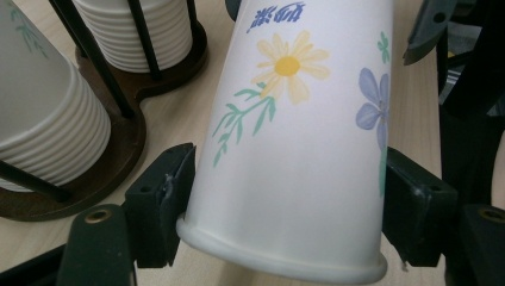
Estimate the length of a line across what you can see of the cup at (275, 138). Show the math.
Real size ≈ 4.1 cm
Endpoints: (207, 137), (386, 142)
Apparent size = √((386 - 207)² + (142 - 137)²) = 179 px
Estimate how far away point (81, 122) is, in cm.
14.1
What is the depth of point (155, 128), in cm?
19.0
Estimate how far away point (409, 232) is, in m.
0.064
